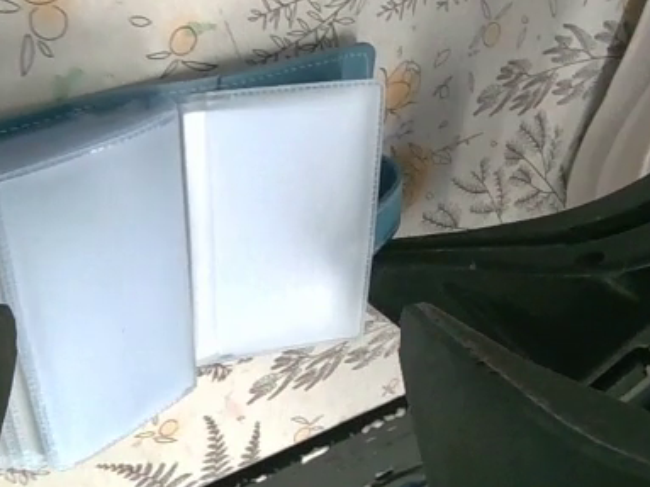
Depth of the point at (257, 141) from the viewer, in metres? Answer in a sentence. Relative to the camera, the point at (257, 141) sits at a depth of 0.210 m.
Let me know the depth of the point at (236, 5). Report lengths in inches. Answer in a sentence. The range from the camera to the point at (236, 5) is 8.0 in.
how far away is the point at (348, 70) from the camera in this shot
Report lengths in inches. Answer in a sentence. The estimated depth of the point at (348, 70) from the camera is 9.1 in.
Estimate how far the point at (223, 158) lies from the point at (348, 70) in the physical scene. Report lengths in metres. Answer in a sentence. The estimated distance from the point at (223, 158) to the point at (348, 70) is 0.053 m.
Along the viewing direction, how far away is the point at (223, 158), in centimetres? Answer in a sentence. Looking through the camera, the point at (223, 158) is about 20.9 cm away.
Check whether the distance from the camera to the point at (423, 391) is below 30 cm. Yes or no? yes
